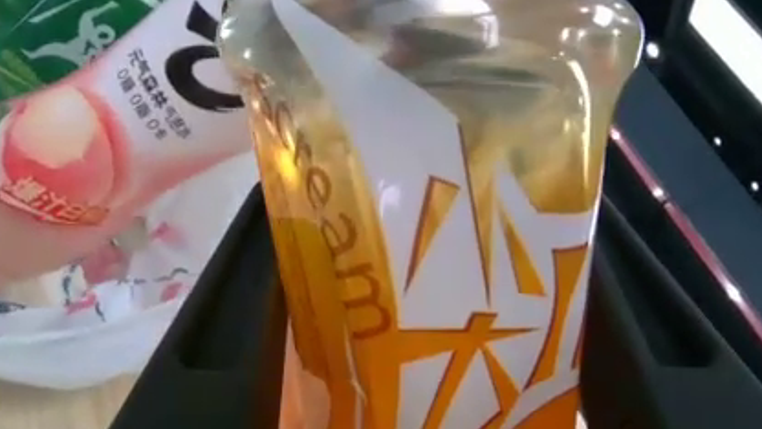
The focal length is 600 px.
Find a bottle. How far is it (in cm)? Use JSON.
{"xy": [39, 182], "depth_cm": 21.8}
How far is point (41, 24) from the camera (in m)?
0.266
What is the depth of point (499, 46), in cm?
7.8
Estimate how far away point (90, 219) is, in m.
0.236
